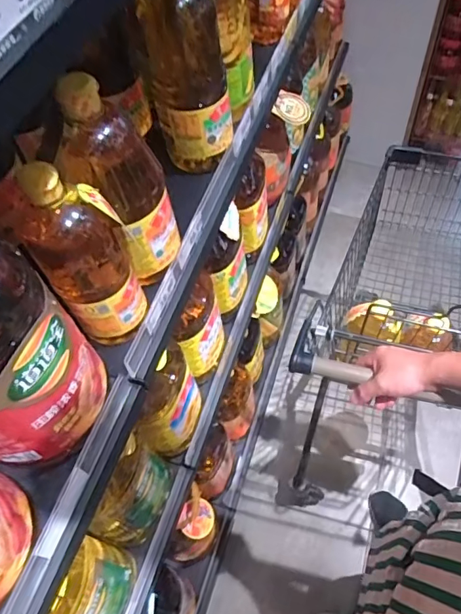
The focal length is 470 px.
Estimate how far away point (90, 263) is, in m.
0.479
